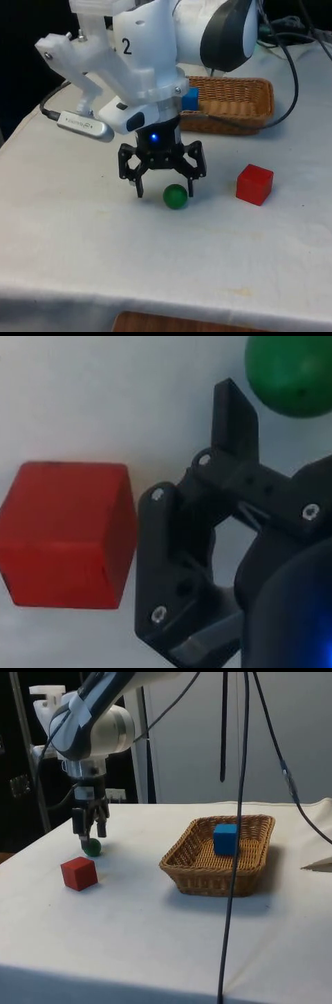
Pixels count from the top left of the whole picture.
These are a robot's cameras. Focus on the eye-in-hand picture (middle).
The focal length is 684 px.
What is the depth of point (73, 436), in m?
0.316
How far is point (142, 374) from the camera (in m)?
0.289
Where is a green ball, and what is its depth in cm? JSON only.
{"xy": [304, 356], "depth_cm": 23.2}
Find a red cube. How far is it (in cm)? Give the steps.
Location: (64, 535)
Opposite edges: (61, 461), (61, 607)
Span in pixels = 607 - 461 = 146 px
Real span ≈ 6.7 cm
Distance = focal length × real span / span in pixels = 684 × 6.7 / 146 = 31.4 cm
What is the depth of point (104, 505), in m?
0.305
